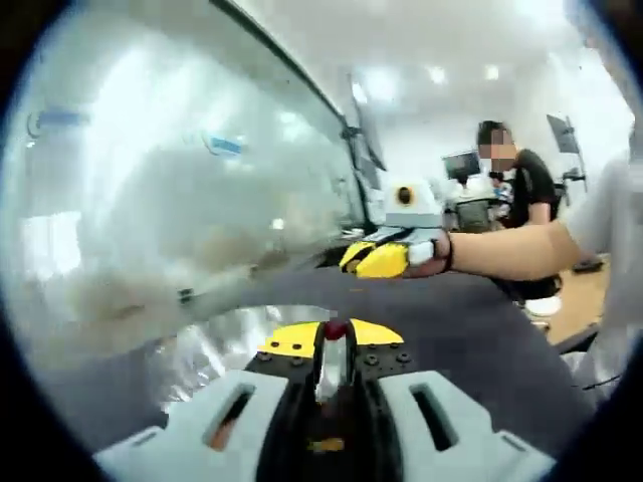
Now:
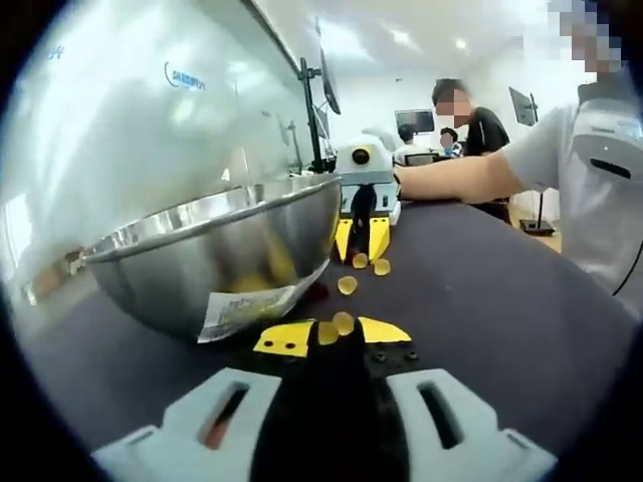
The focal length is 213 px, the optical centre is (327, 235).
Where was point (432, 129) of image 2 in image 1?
[479, 171]
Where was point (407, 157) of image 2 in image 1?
[459, 204]
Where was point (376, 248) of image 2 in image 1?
hidden
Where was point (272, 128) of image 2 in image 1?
[321, 184]
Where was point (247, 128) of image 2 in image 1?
[295, 188]
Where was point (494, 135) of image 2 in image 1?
[538, 182]
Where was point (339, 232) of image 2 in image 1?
hidden
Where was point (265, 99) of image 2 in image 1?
[312, 156]
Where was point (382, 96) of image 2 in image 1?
[427, 141]
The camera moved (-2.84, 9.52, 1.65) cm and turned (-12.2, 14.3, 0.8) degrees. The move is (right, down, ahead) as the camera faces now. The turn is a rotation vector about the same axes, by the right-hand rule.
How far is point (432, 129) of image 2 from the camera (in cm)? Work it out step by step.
Match in image 1: (479, 171)
Lens distortion: too large to triangulate
Depth: about 284.4 cm
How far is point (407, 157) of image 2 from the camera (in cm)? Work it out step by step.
Match in image 1: (459, 204)
Lens distortion: too large to triangulate
Depth: about 237.7 cm
